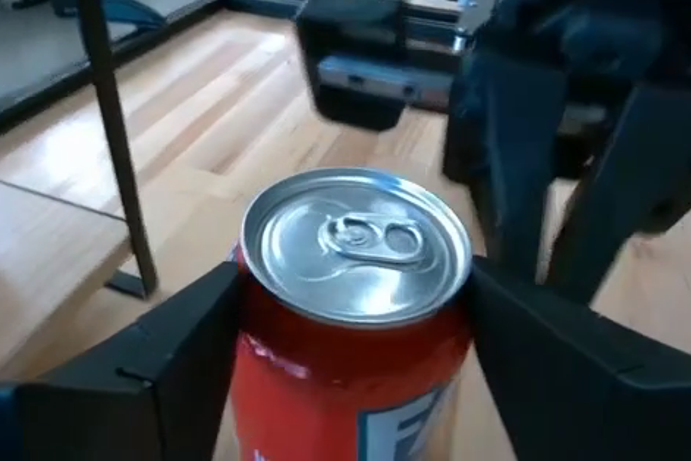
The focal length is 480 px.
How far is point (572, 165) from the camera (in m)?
0.152
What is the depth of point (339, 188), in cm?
11.5
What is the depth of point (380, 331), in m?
0.087
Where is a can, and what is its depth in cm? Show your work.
Pixel: (355, 248)
Opposite edges: (242, 313), (464, 317)
Apparent size = √((464 - 242)² + (317 - 313)²) = 222 px
Real size ≈ 4.5 cm
Distance = focal length · real size / apparent size = 480 · 4.5 / 222 = 9.7 cm
